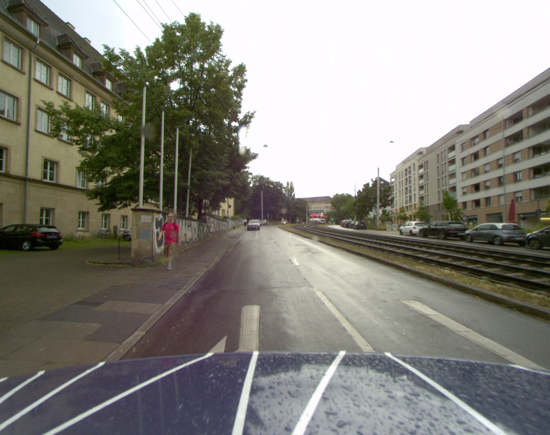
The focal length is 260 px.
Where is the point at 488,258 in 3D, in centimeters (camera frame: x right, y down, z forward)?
(856, 167, 1105)

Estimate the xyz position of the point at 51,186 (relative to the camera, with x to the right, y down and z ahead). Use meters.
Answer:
(-18.12, -2.50, 19.43)

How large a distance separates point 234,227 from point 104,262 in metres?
28.1

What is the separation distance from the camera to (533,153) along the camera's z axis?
126 ft

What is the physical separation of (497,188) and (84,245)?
5701 cm

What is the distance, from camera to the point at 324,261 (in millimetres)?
10335

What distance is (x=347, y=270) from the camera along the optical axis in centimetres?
850

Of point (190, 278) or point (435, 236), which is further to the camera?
point (435, 236)

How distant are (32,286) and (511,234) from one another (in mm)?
24020

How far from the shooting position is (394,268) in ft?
26.8

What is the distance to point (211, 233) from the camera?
19.2 meters

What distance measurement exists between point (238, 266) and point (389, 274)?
4976 millimetres

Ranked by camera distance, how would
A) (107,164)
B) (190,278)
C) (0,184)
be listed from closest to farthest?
(190,278) → (107,164) → (0,184)

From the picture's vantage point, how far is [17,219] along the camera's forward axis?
1701 centimetres

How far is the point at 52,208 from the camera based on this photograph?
1961 centimetres

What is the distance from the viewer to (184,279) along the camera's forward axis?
22.9ft

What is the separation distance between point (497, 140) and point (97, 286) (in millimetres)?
57266

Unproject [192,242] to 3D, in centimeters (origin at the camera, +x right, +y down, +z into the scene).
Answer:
(-457, 136, 1375)

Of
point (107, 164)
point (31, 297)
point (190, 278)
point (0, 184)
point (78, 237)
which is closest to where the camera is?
point (31, 297)

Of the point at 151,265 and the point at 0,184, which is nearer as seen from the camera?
the point at 151,265

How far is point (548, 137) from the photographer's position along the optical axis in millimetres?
35536

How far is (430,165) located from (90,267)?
75.4 metres

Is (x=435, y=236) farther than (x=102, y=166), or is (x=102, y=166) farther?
(x=435, y=236)
